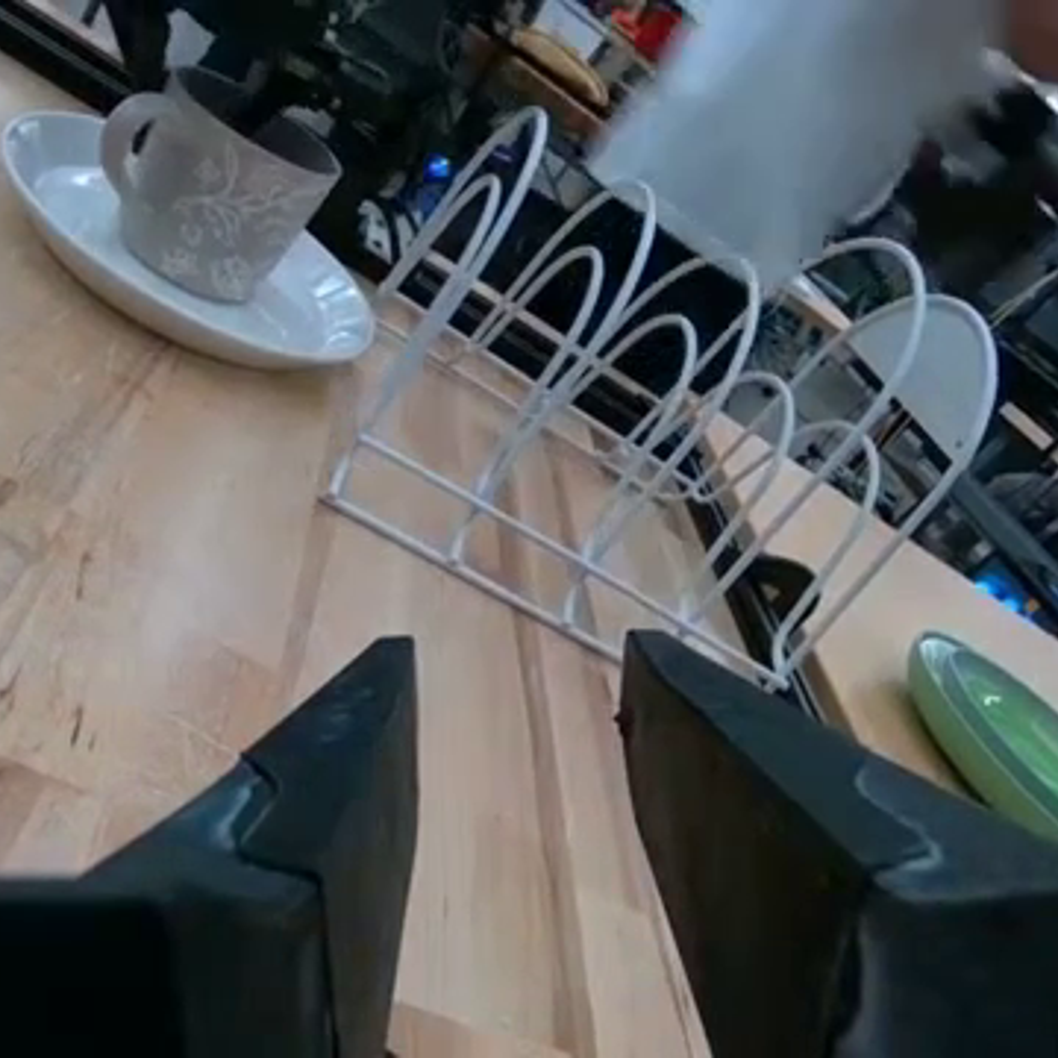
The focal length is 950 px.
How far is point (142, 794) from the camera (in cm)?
28.0
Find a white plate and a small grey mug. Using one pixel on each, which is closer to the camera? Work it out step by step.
White plate: pixel (74, 195), depth ≈ 54.5 cm
Small grey mug: pixel (224, 192), depth ≈ 48.6 cm
Comparison: 48.6 < 54.5
Answer: small grey mug
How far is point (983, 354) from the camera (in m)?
0.541
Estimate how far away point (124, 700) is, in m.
0.303
